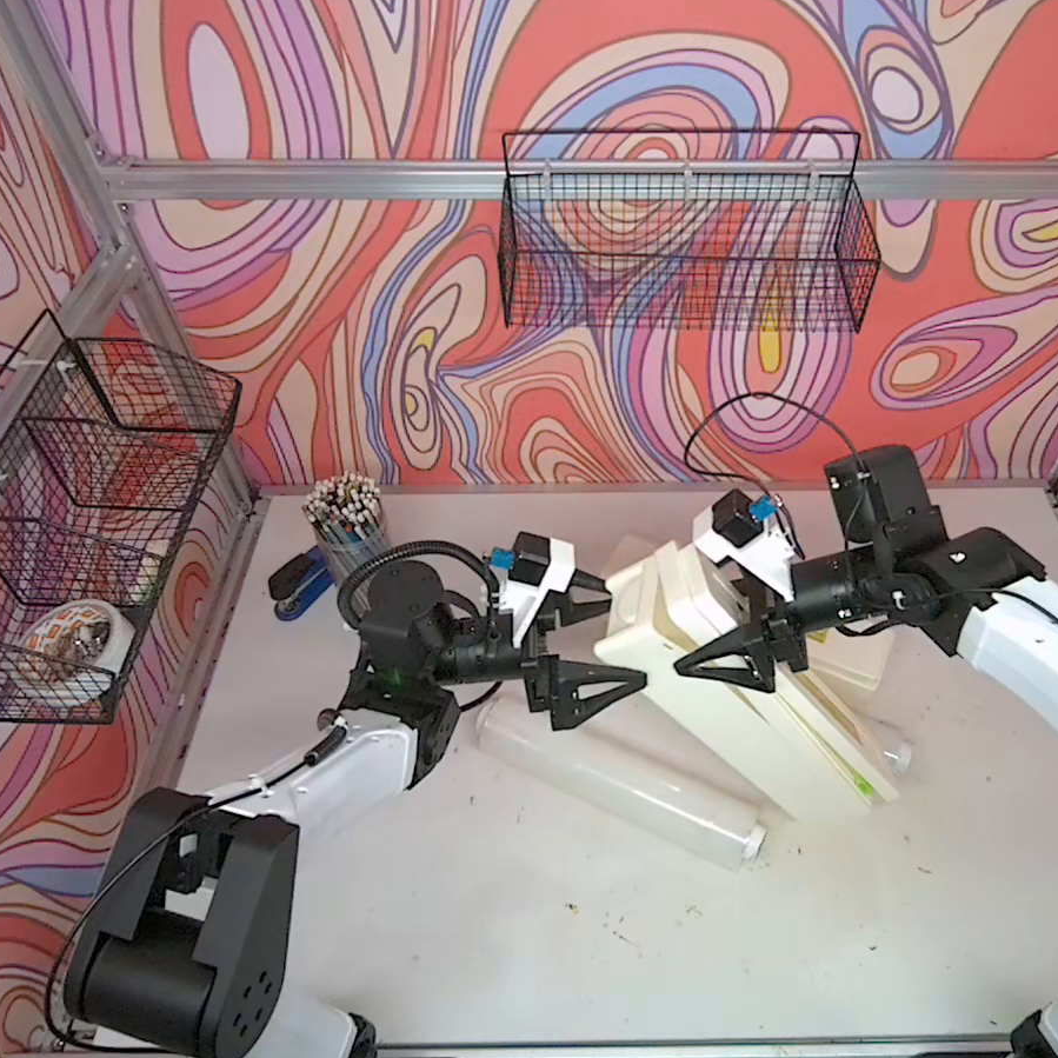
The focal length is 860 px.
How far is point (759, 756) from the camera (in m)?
0.777
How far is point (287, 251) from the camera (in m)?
0.990
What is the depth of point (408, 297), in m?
1.041
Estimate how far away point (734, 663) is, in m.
0.685
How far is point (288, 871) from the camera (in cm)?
46.6
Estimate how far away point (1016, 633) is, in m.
0.534
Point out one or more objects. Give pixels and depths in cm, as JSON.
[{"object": "pencil cup", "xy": [345, 513], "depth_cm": 95.0}, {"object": "tape roll in basket", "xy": [91, 633], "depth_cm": 74.3}, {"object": "blue stapler", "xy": [299, 579], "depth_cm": 107.3}]
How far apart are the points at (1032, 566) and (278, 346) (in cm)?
91.6
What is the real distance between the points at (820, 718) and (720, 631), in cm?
14.4
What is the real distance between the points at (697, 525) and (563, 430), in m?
0.574
